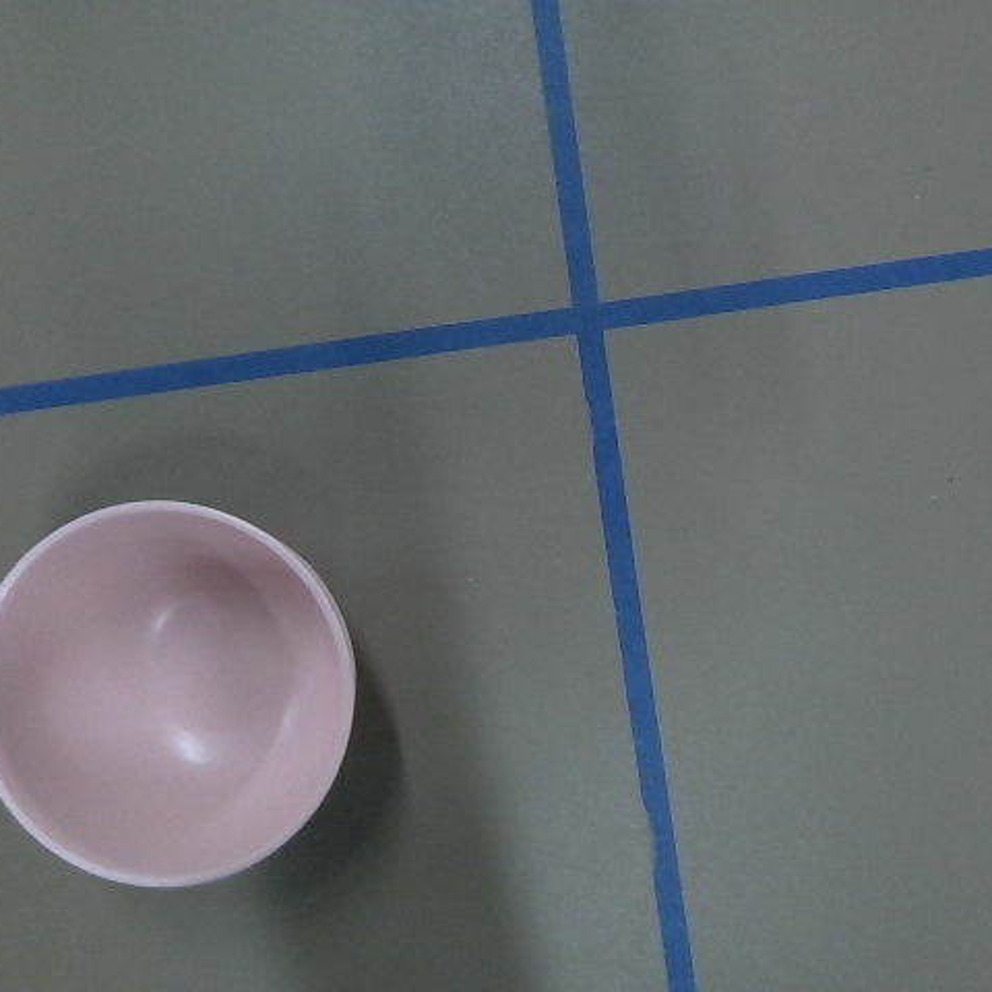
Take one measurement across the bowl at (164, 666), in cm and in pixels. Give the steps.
Physical span: about 12.2 cm
Opposite edges: (162, 503), (162, 885)
Span in the image = 885 - 503 = 382 px
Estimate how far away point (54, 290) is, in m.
0.358
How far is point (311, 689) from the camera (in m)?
0.348
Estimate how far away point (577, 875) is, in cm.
35.8
